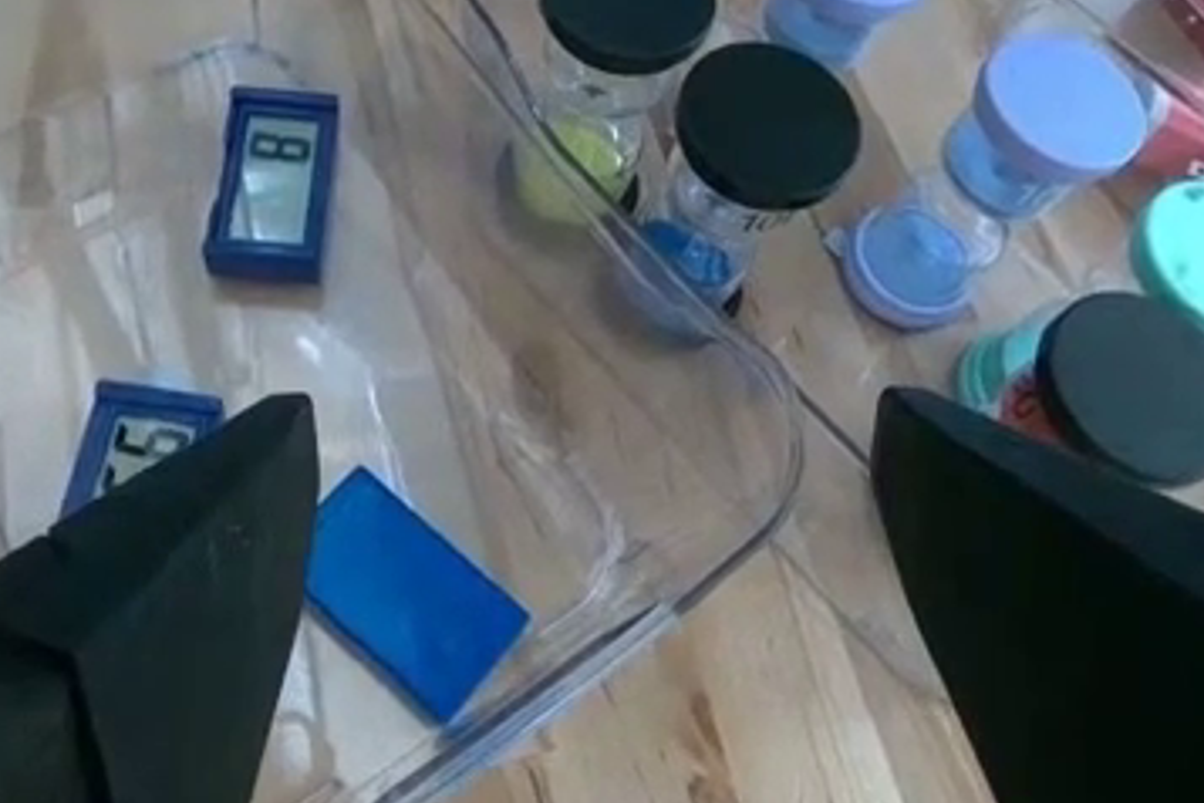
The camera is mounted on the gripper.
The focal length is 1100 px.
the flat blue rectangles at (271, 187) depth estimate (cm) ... 34
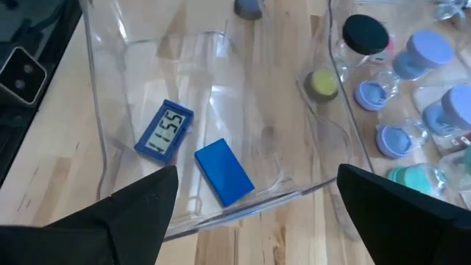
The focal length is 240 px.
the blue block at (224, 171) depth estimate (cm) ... 24
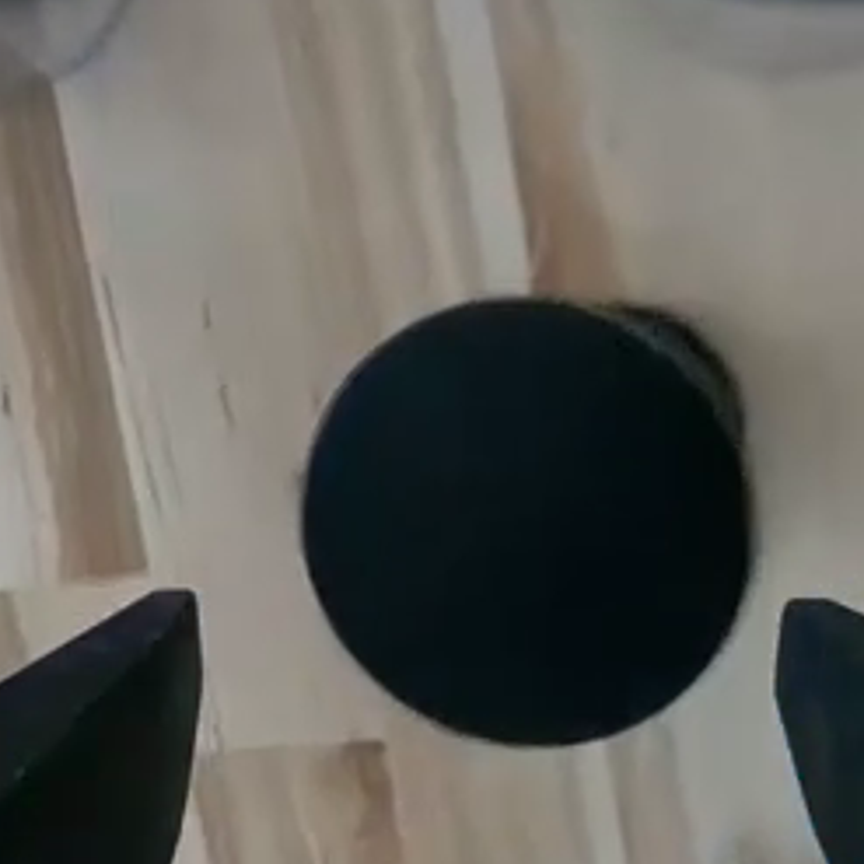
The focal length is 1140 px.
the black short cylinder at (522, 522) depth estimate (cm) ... 11
